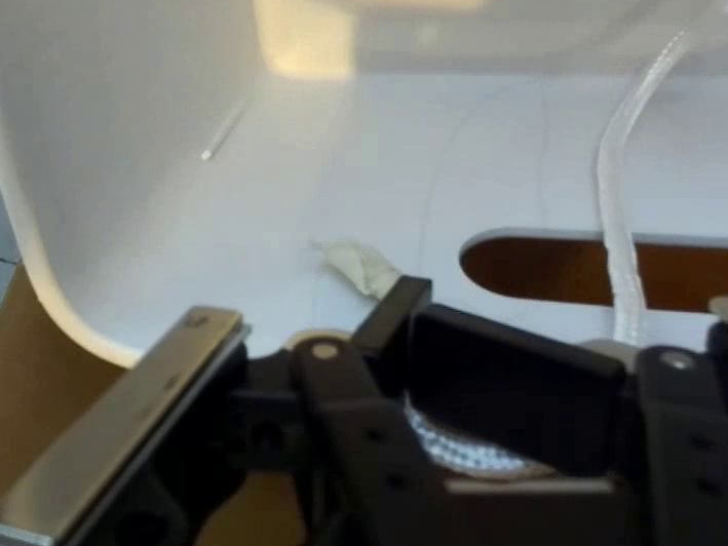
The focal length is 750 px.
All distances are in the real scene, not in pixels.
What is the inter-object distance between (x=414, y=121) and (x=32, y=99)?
13.5 centimetres

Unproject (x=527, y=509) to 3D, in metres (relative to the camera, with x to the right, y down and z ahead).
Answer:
(0.019, 0.028, 0.095)

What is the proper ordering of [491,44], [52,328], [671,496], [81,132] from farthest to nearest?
[491,44] → [52,328] → [81,132] → [671,496]

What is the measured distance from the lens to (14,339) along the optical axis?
0.779 ft

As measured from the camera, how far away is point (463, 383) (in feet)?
0.48

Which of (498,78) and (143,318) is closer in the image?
(143,318)

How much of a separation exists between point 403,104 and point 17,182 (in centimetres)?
14.8

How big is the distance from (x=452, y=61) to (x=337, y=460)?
21.7 cm

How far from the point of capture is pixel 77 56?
0.586ft

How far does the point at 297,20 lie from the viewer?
28.2cm

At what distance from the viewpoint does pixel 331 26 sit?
28.2 centimetres

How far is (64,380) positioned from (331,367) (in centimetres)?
14.0

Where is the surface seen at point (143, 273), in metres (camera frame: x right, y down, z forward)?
(-0.062, 0.000, 0.205)

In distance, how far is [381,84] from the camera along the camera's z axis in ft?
0.92

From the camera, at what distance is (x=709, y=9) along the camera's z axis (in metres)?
0.26

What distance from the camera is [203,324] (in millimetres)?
132

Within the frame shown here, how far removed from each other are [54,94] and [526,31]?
0.563 feet

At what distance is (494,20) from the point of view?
272mm

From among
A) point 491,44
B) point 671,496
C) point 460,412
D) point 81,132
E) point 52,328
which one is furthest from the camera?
point 491,44

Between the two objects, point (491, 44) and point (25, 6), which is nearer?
point (25, 6)

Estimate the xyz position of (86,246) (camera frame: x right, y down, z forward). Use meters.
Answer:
(-0.072, -0.007, 0.189)

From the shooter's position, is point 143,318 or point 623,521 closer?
point 623,521
